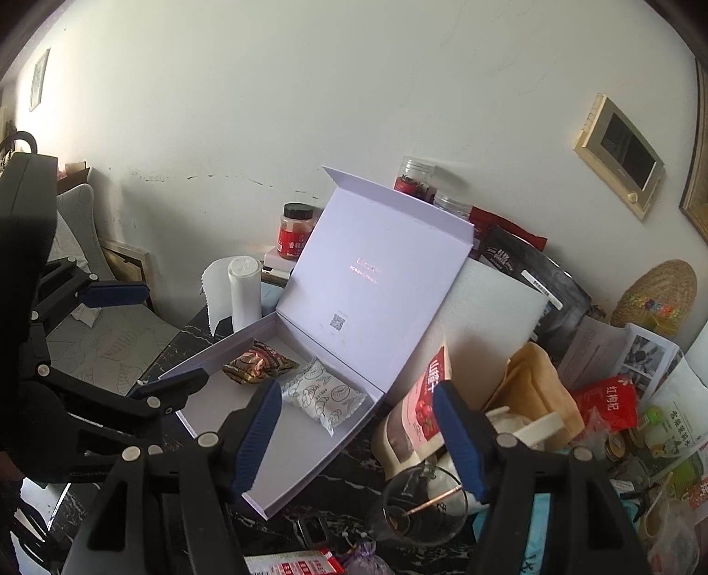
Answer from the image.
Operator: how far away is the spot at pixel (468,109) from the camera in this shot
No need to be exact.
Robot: 40 centimetres
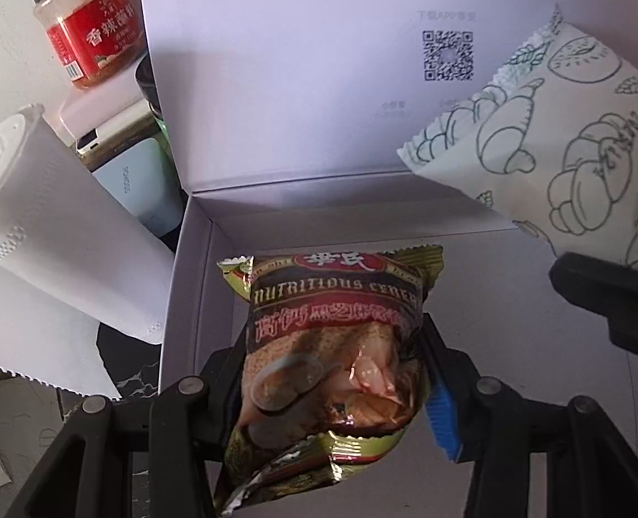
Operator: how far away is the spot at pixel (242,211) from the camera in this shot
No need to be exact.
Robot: 14 centimetres
